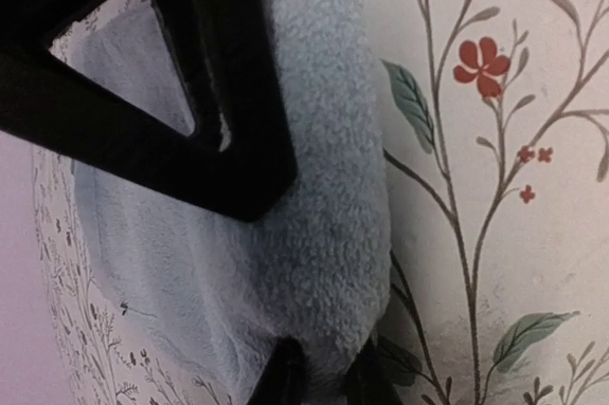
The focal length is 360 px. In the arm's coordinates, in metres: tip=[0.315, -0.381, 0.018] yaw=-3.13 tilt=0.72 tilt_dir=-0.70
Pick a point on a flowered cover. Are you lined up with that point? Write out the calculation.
Flowered cover: at (539, 231)
Going straight down, the gripper lands at: (352, 324)
Gap right in the picture ≈ 0.052 m
Gap up in the picture ≈ 0.034 m
Picture right, in the arm's axes = (cos(yaw), sin(yaw)) = (cos(-3.13), sin(-3.13)) = (-1.000, -0.012)
Picture up, in the arm's axes = (-sin(yaw), cos(yaw)) = (0.012, -1.000)
Move = gap right × picture right + gap up × picture up = 0.052 × (-1.000, -0.012) + 0.034 × (0.012, -1.000) = (-0.052, -0.035) m
New position = tip + move = (0.315, -0.381) + (-0.052, -0.035) = (0.263, -0.416) m
Distance to move = √((-0.052)² + (-0.035)²) = 0.063 m
Lined up (within 0.02 m)? 0.063 ≥ 0.02, so no
